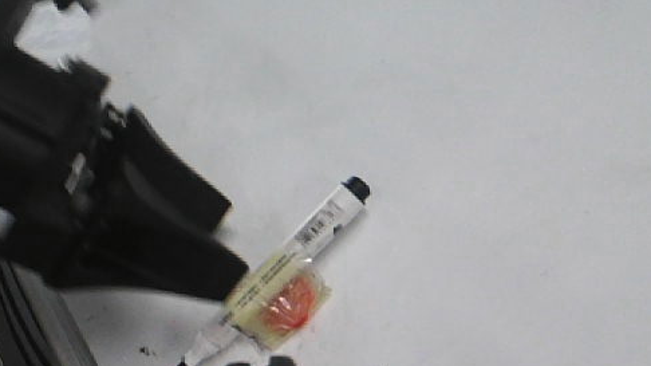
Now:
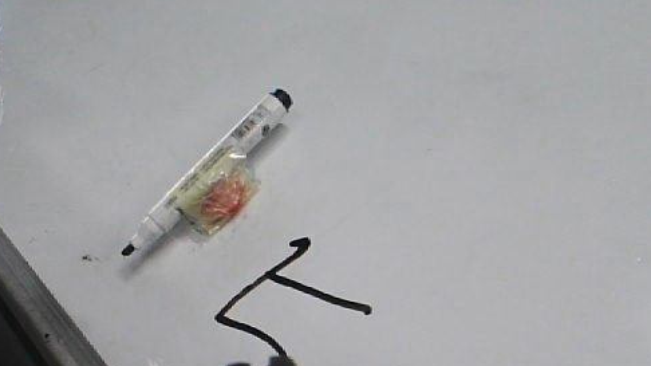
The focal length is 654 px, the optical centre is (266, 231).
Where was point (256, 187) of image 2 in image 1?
[326, 294]
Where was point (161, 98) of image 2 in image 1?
[224, 151]
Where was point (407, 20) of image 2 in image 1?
[522, 74]
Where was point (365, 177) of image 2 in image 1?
[456, 302]
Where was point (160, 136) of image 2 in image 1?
hidden
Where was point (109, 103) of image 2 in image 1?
hidden
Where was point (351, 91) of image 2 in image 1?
[445, 173]
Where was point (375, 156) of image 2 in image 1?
[471, 273]
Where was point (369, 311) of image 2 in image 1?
out of view
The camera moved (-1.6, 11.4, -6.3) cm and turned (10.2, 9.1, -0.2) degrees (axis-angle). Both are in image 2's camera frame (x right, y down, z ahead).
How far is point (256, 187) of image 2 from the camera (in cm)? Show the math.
Same point in image 1: (326, 294)
Lens distortion: small
Without the rotation = (326, 294) rotated by (-10.2, -9.1, 0.2) degrees = (221, 415)
Disparity in y = 415 - 187 = 228 px
Pixels from centre = 415 - 231 = 184 px
Depth = (focal length * move down - pixels from centre * move ahead) / disparity = (654 * 11.4 - 184 * (-6.3)) / 228 = (7455.6 - (-1159.2)) / 228 = 8614.8 / 228 = 37.8 cm
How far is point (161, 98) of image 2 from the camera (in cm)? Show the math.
Same point in image 1: (224, 151)
Lens distortion: small
Without the rotation = (224, 151) rotated by (-10.2, -9.1, 0.2) degrees = (118, 267)
Disparity in y = 267 - 98 = 169 px
Pixels from centre = 267 - 231 = 36 px
Depth = (focal length * move down - pixels from centre * move ahead) / disparity = (654 * 11.4 - 36 * (-6.3)) / 169 = (7455.6 - (-226.8)) / 169 = 7682.4 / 169 = 45.5 cm
